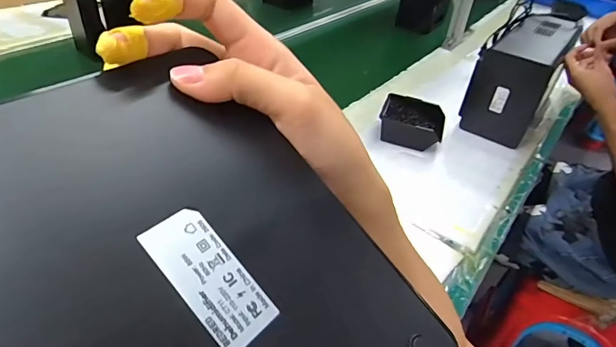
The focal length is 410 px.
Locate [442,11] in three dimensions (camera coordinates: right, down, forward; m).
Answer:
(0.459, -0.549, 1.396)

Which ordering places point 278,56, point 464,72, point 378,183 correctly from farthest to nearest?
point 464,72 → point 378,183 → point 278,56

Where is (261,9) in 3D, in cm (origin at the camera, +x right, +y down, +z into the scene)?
(-18.4, -65.4, 163.4)

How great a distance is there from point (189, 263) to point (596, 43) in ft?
3.257

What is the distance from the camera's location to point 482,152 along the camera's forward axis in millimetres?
864

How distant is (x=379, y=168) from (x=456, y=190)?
0.514 feet

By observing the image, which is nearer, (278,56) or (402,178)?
(278,56)

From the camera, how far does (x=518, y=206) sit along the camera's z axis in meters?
0.756

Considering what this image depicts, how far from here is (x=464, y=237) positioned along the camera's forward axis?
0.674 metres

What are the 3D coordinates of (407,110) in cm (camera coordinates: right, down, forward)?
(22.0, -13.9, 90.8)

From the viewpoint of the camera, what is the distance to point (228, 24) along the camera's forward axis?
0.645ft

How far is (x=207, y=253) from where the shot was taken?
0.505 feet

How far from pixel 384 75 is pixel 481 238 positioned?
3.353 feet

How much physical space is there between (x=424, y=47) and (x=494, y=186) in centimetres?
85.1

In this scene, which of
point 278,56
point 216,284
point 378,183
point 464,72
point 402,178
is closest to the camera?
point 216,284

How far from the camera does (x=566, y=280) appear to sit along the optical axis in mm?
869

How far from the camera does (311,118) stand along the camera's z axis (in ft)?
0.624

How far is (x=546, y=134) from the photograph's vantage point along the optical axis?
1.002 m

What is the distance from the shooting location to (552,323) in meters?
0.950

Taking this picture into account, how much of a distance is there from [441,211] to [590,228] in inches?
13.67

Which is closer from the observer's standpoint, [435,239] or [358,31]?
[435,239]

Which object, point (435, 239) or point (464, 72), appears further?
point (464, 72)

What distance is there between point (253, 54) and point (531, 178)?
811 mm
